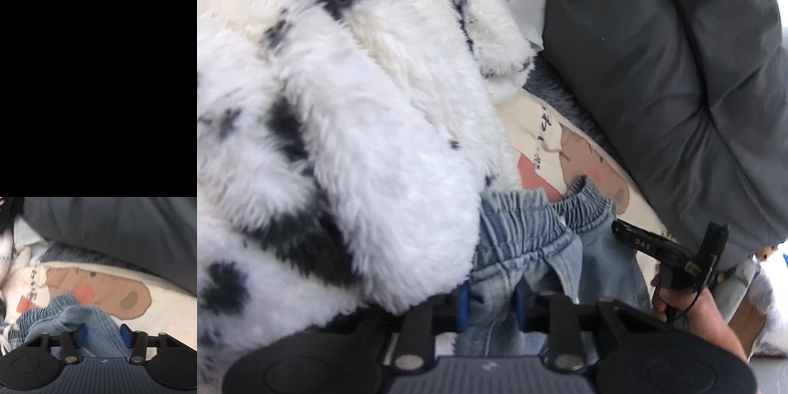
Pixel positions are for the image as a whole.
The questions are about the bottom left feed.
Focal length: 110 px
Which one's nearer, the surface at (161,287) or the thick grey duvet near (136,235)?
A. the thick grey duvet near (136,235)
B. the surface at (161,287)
A. the thick grey duvet near (136,235)

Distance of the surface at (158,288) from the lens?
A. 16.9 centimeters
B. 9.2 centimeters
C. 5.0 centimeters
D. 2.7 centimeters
A. 16.9 centimeters

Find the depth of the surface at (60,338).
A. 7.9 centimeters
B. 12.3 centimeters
A. 7.9 centimeters

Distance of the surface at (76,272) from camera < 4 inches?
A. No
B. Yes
A. No

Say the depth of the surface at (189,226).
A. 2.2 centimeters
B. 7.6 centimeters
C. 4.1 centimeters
B. 7.6 centimeters

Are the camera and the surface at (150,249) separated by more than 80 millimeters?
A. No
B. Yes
B. Yes

